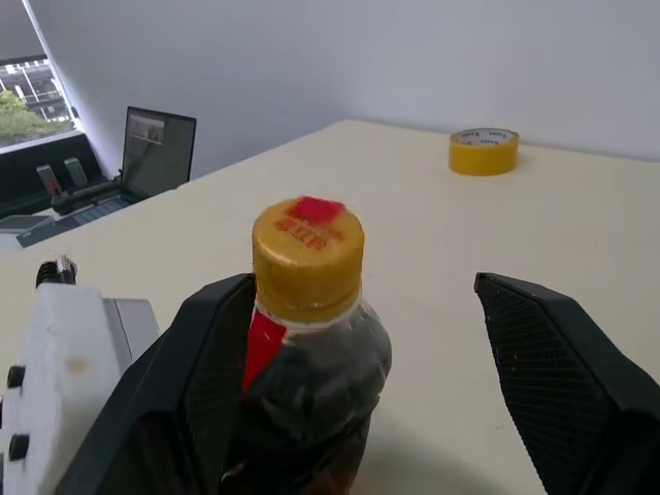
The side of the image the open laptop must move toward to reach the yellowish cap located at 307,257 is the right.
Toward the open laptop, the yellowish cap located at 307,257 must move in the image in this vertical direction: up.
the yellowish cap located at 307,257 is the destination; in depth from the camera, the open laptop goes closer
